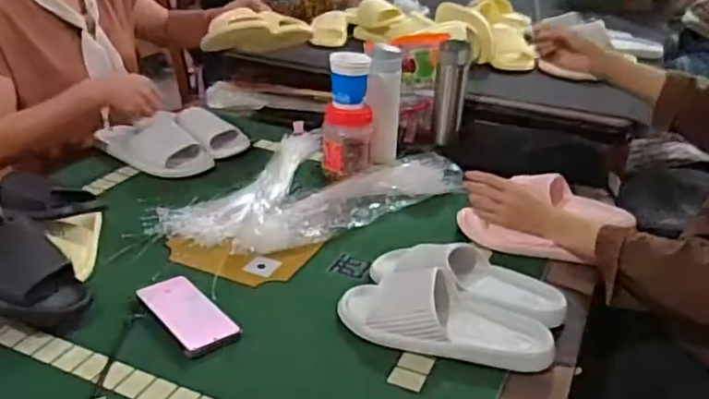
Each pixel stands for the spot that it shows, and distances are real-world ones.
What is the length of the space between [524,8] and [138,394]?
212.3 cm

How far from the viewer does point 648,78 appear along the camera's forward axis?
1.139 m

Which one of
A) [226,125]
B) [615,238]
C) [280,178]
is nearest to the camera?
[615,238]

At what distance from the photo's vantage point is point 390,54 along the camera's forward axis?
118.2 centimetres

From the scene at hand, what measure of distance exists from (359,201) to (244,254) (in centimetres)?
23.1

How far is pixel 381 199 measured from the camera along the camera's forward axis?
1.104 m

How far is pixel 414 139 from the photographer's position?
1.393 metres

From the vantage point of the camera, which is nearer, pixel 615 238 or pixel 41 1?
pixel 615 238

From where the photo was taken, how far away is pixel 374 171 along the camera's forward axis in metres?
1.179

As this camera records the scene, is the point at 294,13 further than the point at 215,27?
Yes

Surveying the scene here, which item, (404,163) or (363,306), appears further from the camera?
(404,163)

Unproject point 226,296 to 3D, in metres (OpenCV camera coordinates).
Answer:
(-0.175, 0.133, 0.878)

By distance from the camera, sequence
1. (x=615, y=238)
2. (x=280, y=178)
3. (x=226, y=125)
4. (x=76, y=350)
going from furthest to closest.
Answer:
(x=226, y=125), (x=280, y=178), (x=615, y=238), (x=76, y=350)

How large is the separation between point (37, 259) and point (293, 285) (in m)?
0.332

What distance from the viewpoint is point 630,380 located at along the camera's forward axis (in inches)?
35.93

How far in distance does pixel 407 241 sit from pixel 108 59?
721 mm

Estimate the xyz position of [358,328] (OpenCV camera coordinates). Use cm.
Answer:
(0.5, 16.2, 80.7)

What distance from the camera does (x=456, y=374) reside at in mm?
747

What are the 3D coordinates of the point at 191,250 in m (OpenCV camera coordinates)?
(-0.246, 0.078, 0.972)

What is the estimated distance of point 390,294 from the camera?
0.817 metres

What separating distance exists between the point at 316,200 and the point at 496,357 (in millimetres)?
453

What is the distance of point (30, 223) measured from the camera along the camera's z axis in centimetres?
81.2

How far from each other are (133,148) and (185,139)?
0.332ft
